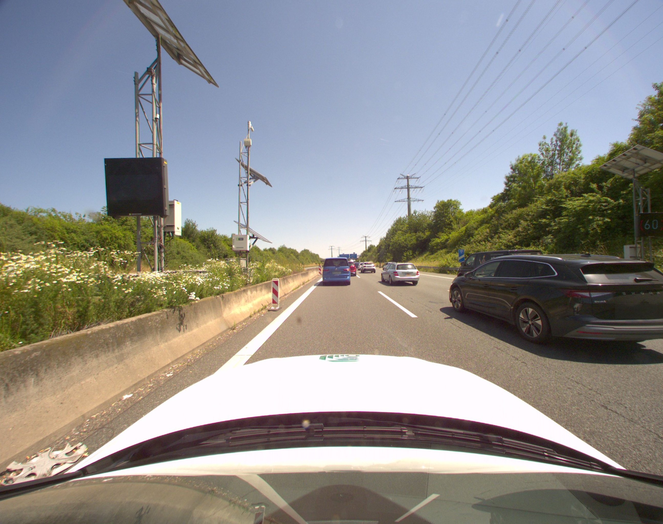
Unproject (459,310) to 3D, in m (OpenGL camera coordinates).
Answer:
(3.56, -1.44, -7.18)

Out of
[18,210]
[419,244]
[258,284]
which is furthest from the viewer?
[419,244]

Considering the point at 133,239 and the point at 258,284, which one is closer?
the point at 258,284

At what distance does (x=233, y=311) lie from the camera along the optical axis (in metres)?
6.30

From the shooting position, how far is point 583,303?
3710mm

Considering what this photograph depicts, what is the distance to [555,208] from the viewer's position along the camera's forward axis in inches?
837

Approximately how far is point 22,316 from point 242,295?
429 cm

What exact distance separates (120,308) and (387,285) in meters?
13.9

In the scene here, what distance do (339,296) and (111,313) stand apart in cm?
858

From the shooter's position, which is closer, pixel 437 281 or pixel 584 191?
pixel 437 281

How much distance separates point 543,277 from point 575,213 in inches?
786

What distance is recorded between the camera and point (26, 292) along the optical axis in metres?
2.86

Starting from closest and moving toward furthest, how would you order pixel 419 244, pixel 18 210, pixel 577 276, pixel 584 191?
pixel 577 276
pixel 584 191
pixel 18 210
pixel 419 244

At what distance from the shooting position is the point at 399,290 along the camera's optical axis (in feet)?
42.8

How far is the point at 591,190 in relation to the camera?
1985cm

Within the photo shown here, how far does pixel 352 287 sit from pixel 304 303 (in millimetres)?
6180

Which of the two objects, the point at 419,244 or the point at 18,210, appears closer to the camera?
the point at 18,210

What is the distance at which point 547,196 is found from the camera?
22.0m

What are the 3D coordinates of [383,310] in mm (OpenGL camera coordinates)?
(1485, -1543, -7713)

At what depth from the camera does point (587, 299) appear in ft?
12.0

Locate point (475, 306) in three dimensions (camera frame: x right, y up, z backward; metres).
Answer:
(3.54, -1.16, -6.31)

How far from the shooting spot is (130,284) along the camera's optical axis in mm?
3583

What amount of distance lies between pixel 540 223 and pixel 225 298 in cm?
2592
